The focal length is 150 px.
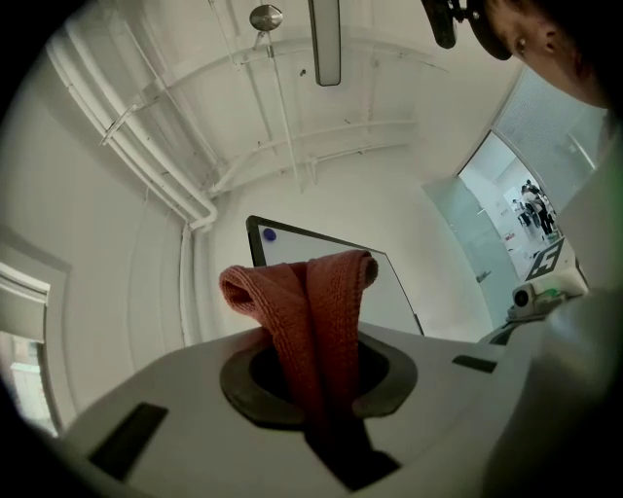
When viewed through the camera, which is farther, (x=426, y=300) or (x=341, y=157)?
(x=341, y=157)

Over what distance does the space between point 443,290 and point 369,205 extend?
128.3 cm

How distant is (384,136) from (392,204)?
1248mm

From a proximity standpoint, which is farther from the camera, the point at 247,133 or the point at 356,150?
the point at 356,150

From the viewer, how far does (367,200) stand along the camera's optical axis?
5.670ft

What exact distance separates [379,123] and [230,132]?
203.6 cm

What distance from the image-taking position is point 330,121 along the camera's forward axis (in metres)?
1.641

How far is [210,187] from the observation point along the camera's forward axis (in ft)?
4.692

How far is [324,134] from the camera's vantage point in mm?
1737

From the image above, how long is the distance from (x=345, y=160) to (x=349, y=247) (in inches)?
79.48

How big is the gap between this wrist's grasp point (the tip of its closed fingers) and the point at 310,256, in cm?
25.6

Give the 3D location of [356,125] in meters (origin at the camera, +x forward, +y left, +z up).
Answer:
(1.661, -0.624, 1.710)

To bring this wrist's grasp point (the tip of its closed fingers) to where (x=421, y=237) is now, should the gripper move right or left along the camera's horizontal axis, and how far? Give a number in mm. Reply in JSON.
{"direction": "right", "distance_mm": 1229}

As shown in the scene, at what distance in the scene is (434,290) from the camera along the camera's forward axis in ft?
4.071

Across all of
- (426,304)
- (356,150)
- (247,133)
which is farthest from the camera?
(356,150)

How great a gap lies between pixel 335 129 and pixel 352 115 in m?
0.373

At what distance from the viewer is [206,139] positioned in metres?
1.330

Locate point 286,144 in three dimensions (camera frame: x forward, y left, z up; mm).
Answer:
(1723, 342, 1394)

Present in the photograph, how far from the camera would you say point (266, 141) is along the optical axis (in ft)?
5.365

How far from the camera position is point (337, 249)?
0.502 meters

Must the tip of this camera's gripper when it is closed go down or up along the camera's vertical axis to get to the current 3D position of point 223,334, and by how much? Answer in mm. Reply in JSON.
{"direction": "down", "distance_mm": 873}

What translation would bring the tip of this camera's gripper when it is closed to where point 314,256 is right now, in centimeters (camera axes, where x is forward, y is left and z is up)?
(26.8, 0.1, 3.1)

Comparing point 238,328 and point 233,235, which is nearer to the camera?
point 238,328

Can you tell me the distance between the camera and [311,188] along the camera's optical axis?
1.929 m

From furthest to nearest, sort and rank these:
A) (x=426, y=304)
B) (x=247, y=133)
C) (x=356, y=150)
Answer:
(x=356, y=150) → (x=247, y=133) → (x=426, y=304)

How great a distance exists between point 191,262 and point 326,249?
1.700m

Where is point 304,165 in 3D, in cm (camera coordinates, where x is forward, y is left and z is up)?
(193.1, 11.3, 117.0)
